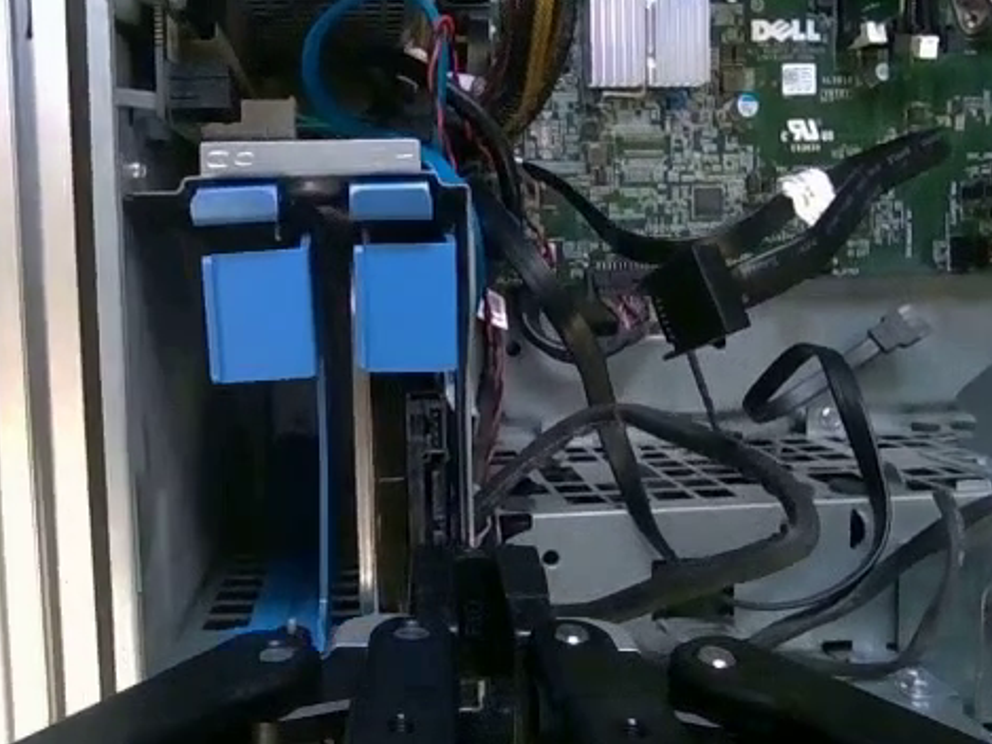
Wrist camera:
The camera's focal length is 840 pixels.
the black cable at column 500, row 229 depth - 211 millimeters
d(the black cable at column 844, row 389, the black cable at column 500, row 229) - 121 millimeters
